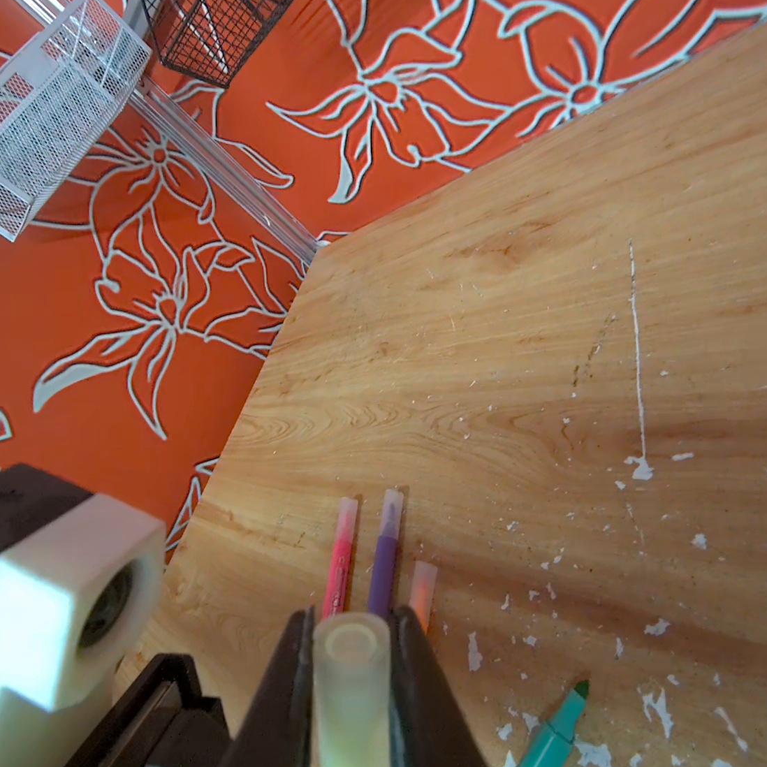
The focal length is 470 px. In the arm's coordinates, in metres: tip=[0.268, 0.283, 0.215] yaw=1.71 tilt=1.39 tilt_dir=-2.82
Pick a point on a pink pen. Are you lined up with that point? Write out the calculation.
Pink pen: pixel (337, 582)
Spot straight below the gripper: (357, 635)
Offset right in the picture: about -0.205 m
Offset up in the picture: about 0.140 m
Picture right, in the arm's axes = (cos(yaw), sin(yaw)) = (cos(1.71), sin(1.71)) = (-0.139, 0.990)
Picture up, in the arm's axes = (-sin(yaw), cos(yaw)) = (-0.990, -0.139)
Move = offset right * picture right + offset up * picture up = -0.205 * (-0.139, 0.990) + 0.140 * (-0.990, -0.139) = (-0.110, -0.222) m
Goal = tip + move = (0.268, 0.283) + (-0.110, -0.222) = (0.158, 0.061) m
Length of the move = sqrt((-0.110)^2 + (-0.222)^2) = 0.248 m
Lined up (within 0.02 m)? 0.248 >= 0.02, so no
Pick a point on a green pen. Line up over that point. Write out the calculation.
Green pen: pixel (557, 754)
Spot straight below the gripper: (357, 635)
Offset right in the picture: about -0.059 m, ignoring height (the point only appears right of the landing spot because of the viewpoint)
Offset up in the picture: about 0.017 m, ignoring height (the point only appears below the landing spot because of the viewpoint)
Picture right, in the arm's axes = (cos(yaw), sin(yaw)) = (cos(1.71), sin(1.71)) = (-0.139, 0.990)
Picture up, in the arm's axes = (-sin(yaw), cos(yaw)) = (-0.990, -0.139)
Move = offset right * picture right + offset up * picture up = -0.059 * (-0.139, 0.990) + 0.017 * (-0.990, -0.139) = (-0.009, -0.061) m
Goal = tip + move = (0.268, 0.283) + (-0.009, -0.061) = (0.259, 0.222) m
Length of the move = sqrt((-0.009)^2 + (-0.061)^2) = 0.062 m
Lined up to begin with (within 0.02 m)? 0.062 >= 0.02, so no
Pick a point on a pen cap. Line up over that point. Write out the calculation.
Pen cap: pixel (393, 501)
Spot straight below the gripper: (357, 635)
Offset right in the picture: about -0.140 m, ignoring height (the point only appears right of the landing spot because of the viewpoint)
Offset up in the picture: about 0.181 m
Picture right, in the arm's axes = (cos(yaw), sin(yaw)) = (cos(1.71), sin(1.71)) = (-0.139, 0.990)
Picture up, in the arm's axes = (-sin(yaw), cos(yaw)) = (-0.990, -0.139)
Move = offset right * picture right + offset up * picture up = -0.140 * (-0.139, 0.990) + 0.181 * (-0.990, -0.139) = (-0.160, -0.164) m
Goal = tip + move = (0.268, 0.283) + (-0.160, -0.164) = (0.108, 0.119) m
Length of the move = sqrt((-0.160)^2 + (-0.164)^2) = 0.229 m
Lined up to begin with (within 0.02 m)? 0.229 >= 0.02, so no
